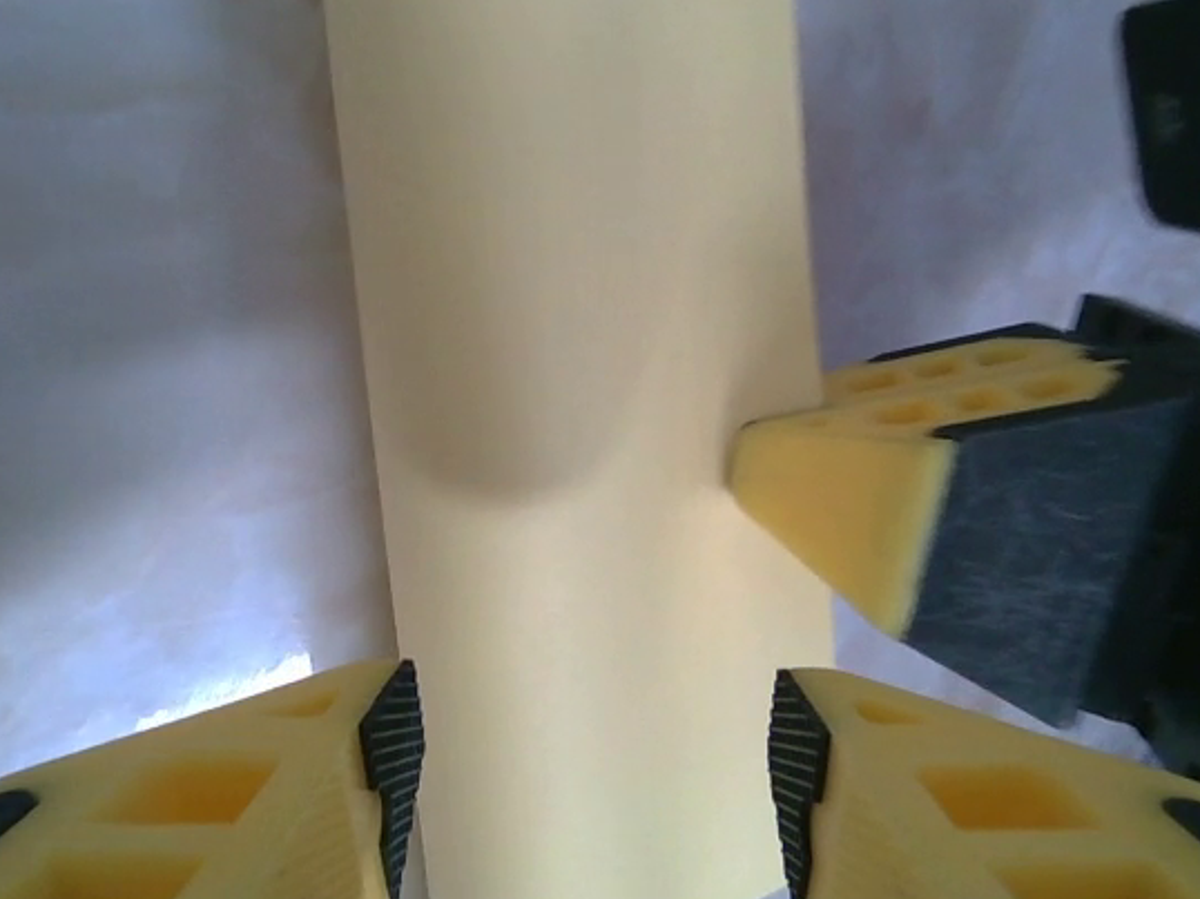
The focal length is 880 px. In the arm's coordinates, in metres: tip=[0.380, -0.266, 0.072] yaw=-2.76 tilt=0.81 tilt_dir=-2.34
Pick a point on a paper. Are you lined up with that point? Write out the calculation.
Paper: at (560, 179)
Spot straight below the gripper: (347, 570)
Gap right in the image ~ 0.031 m
Gap up in the image ~ 0.059 m
Image right, in the arm's axes = (cos(yaw), sin(yaw)) = (cos(-2.76), sin(-2.76)) = (-0.928, -0.372)
Image up, in the arm's axes = (-sin(yaw), cos(yaw)) = (0.372, -0.928)
Move = gap right * image right + gap up * image up = 0.031 * (-0.928, -0.372) + 0.059 * (0.372, -0.928) = (-0.007, -0.066) m
Target = tip + move = (0.380, -0.266) + (-0.007, -0.066) = (0.373, -0.332) m
Distance to move = sqrt((-0.007)**2 + (-0.066)**2) = 0.066 m
Lined up (within 0.02 m)? 0.066 >= 0.02, so no
